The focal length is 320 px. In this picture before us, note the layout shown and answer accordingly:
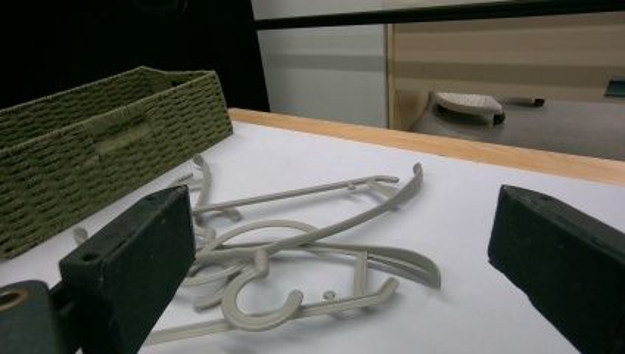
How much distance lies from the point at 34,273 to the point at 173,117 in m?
0.272

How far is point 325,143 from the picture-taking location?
20.68 inches

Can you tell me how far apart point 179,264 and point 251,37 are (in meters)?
1.636

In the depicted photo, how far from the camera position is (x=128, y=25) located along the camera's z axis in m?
1.172

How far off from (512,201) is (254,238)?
307 mm

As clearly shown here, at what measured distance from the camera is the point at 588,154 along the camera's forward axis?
1397 millimetres

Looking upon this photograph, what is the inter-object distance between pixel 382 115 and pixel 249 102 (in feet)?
2.287

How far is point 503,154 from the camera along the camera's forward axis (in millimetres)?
449

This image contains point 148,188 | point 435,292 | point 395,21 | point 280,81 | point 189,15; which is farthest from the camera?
point 280,81

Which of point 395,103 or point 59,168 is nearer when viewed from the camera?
point 59,168

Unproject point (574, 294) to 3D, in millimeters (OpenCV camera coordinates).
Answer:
(53, 24, 65)

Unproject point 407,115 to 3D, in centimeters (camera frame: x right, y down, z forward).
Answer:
(52.9, -33.7, 177.3)

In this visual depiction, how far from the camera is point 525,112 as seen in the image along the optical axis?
1.798m

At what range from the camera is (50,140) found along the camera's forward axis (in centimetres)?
39.0

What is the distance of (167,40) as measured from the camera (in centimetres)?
130.7

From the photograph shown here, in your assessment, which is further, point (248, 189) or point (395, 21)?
point (395, 21)

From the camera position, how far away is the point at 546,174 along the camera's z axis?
1.234ft

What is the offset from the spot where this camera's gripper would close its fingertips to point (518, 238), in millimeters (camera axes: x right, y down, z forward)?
(42, 9, -34)

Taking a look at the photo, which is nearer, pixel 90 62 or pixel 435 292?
pixel 435 292

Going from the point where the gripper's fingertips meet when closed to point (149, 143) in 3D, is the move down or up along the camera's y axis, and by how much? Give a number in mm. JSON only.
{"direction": "up", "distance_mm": 57}

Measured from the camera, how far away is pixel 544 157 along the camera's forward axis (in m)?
0.428

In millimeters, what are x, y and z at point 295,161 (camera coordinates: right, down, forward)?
(-25, -23, 489)

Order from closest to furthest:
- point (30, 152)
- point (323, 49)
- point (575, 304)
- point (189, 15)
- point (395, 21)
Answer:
point (575, 304) < point (30, 152) < point (395, 21) < point (189, 15) < point (323, 49)

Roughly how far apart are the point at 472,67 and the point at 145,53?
1.319 meters

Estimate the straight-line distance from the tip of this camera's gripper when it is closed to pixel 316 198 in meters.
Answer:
0.290

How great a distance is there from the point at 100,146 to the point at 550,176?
573 millimetres

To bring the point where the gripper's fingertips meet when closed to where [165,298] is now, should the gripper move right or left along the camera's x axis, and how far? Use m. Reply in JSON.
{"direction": "left", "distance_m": 0.045}
